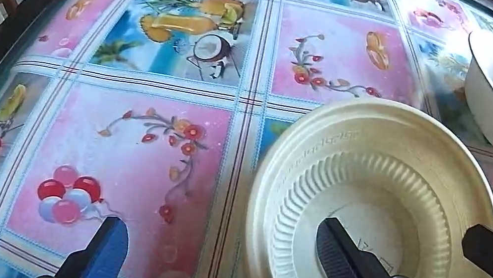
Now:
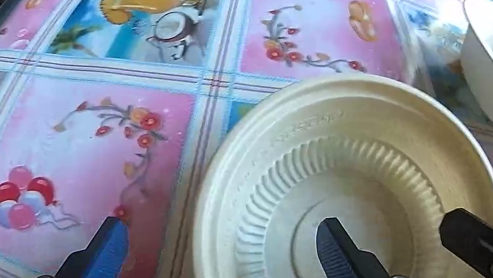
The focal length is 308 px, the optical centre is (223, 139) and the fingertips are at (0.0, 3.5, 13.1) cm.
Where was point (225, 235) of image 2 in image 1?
[260, 233]
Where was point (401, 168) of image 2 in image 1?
[410, 181]
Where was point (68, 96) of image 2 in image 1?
[114, 105]
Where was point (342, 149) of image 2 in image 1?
[360, 163]
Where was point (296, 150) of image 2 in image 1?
[322, 162]
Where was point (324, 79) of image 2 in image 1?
[347, 102]
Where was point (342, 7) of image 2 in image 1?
[360, 37]
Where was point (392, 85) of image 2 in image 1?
[405, 109]
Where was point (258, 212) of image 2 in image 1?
[289, 214]
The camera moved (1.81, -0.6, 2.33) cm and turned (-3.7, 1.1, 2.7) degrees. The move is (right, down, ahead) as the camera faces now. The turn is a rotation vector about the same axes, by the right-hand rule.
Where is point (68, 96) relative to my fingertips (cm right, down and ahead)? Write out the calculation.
Same point in image 1: (114, 105)
Lens distortion: too large to triangulate
Depth ≈ 18.3 cm
Right of the camera ≈ -10.2 cm
Down from the camera ≈ -2.8 cm
Offset = (right, down, depth) - fingertips = (-10.2, -2.8, 18.3) - (0.0, 3.5, 13.1) = (-10.2, -6.3, 5.2) cm
If I closed now, would that point be between the fingertips? no
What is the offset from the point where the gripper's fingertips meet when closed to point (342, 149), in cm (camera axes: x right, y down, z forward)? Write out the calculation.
Same point in image 1: (360, 163)
Lens distortion: large, but it has little effect on this depth
Without the rotation = (360, 163) rotated by (3.7, -1.1, -2.7) degrees = (353, 137)
Parallax in y = 137 - 149 = -12 px
Pixels from centre = 137 - 139 = -2 px
Depth = (focal length * move down - pixels from centre * move ahead) / parallax = (308 * (-0.6) - (-2) * 2.33) / (-12) = (-184.8 - (-4.66)) / (-12) = -180.14 / (-12) = 15.0 cm
Right of the camera ≈ 6.1 cm
Down from the camera ≈ 0.5 cm
Offset = (right, down, depth) - fingertips = (6.1, 0.5, 15.0) - (0.0, 3.5, 13.1) = (6.1, -3.0, 1.9) cm
If I closed now, would that point be between the fingertips? no
